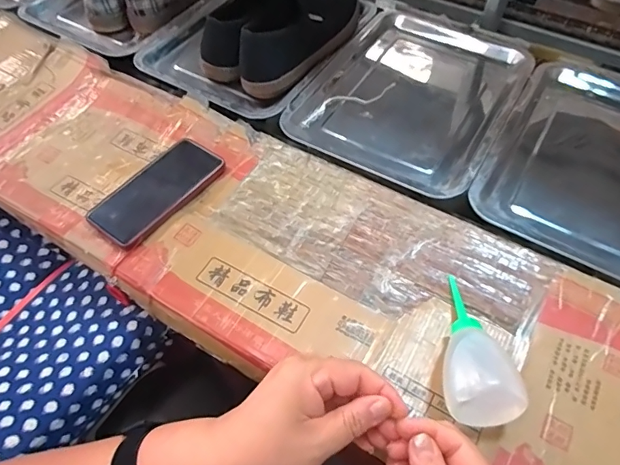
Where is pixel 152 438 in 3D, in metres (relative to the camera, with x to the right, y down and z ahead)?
(-0.109, 0.142, 0.305)

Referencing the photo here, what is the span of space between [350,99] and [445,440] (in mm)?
513

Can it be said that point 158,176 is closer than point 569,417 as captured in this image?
No

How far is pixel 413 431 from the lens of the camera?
0.955 feet

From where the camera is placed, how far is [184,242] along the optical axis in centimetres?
50.9

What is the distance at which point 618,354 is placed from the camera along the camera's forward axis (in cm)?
43.0

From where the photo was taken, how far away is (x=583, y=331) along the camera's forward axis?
445 millimetres

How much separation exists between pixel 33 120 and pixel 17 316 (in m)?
0.280

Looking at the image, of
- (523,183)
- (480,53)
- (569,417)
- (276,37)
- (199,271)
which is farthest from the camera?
(480,53)

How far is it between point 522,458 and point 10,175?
0.655 m

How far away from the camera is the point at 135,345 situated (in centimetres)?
51.9

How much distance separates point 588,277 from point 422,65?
1.352ft

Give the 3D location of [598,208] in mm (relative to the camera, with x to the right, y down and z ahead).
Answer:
(354, -29, 547)

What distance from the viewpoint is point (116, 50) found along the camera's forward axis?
739 mm

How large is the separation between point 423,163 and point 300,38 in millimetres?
262

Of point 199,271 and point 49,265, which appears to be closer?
point 199,271

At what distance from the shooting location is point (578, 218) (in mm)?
537

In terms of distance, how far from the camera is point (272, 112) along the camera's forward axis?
63.1 cm

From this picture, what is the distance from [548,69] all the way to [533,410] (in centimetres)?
52.6

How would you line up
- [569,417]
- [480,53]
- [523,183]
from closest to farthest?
1. [569,417]
2. [523,183]
3. [480,53]

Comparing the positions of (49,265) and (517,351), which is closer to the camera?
(517,351)

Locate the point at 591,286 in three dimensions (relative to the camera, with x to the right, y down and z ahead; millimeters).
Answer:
(300, 58, 474)

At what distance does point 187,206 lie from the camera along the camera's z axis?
53.9 cm
